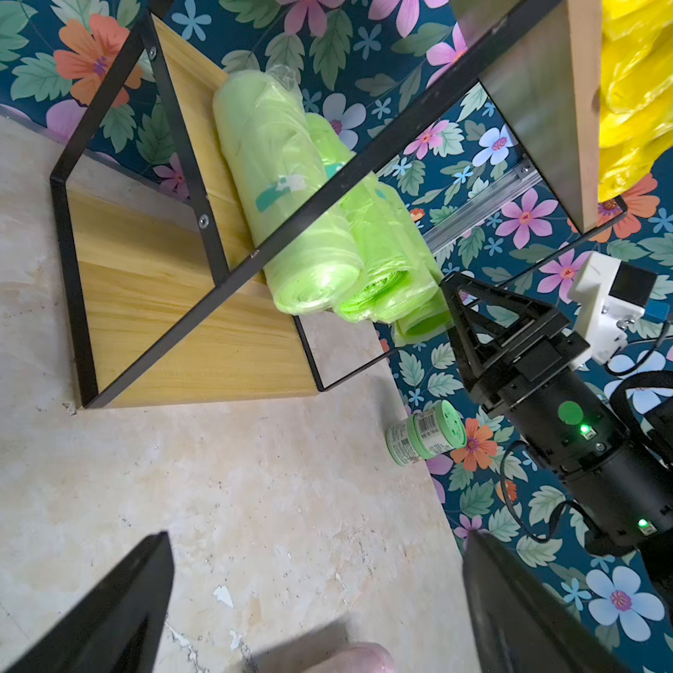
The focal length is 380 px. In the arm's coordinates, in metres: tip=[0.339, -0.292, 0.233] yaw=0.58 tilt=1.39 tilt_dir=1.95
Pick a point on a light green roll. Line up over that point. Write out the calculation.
Light green roll: pixel (267, 146)
Where the gripper would land: (13, 671)
Gap right in the image ≈ -0.049 m (measured parallel to the ground, though from here the point appears right of the landing spot)
Gap up in the image ≈ 0.181 m
Image right, in the arm's axes = (cos(yaw), sin(yaw)) = (cos(0.58), sin(0.58)) = (0.836, 0.548)
Image up, in the arm's axes = (-sin(yaw), cos(yaw)) = (-0.548, 0.836)
Move = gap right × image right + gap up × image up = -0.049 × (0.836, 0.548) + 0.181 × (-0.548, 0.836) = (-0.140, 0.124) m
New position = tip + move = (0.339, -0.292) + (-0.140, 0.124) = (0.199, -0.168) m
Length of the move = √((-0.140)² + 0.124²) = 0.187 m
Lined up to begin with (within 0.02 m)? 0.187 ≥ 0.02, so no
